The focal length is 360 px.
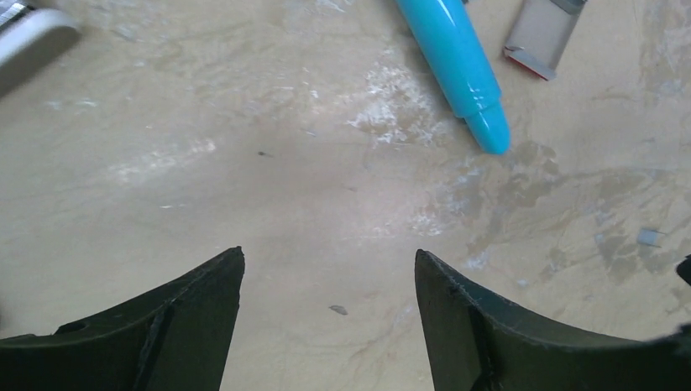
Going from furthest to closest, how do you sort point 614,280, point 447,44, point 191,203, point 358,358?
1. point 614,280
2. point 358,358
3. point 191,203
4. point 447,44

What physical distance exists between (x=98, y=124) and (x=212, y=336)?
17.4cm

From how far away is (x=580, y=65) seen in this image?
0.263m

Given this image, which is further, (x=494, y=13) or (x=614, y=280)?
(x=614, y=280)

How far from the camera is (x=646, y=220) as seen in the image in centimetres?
30.0

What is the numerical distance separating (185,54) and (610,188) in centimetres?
32.9

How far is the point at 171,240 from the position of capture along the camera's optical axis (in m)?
0.236

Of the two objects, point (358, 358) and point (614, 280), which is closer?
point (358, 358)

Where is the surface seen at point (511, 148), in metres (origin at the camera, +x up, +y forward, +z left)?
(0.034, 0.265, -0.123)

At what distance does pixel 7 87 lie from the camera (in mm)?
202

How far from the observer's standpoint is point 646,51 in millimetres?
270

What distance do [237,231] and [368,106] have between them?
0.121 meters

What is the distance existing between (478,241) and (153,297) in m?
0.239

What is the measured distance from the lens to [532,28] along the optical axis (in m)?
0.248

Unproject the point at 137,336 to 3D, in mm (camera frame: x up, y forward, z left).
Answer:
(-28, 71, 41)

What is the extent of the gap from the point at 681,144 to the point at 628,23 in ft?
0.368

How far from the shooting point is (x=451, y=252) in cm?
27.3

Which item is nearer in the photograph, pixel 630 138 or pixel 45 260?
pixel 45 260

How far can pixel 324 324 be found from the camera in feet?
0.874

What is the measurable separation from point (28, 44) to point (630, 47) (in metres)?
0.385

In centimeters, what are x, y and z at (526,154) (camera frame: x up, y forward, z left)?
(3.1, 26.9, -13.5)

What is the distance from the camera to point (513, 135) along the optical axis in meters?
0.264

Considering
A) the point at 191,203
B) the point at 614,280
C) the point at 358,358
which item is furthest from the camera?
the point at 614,280
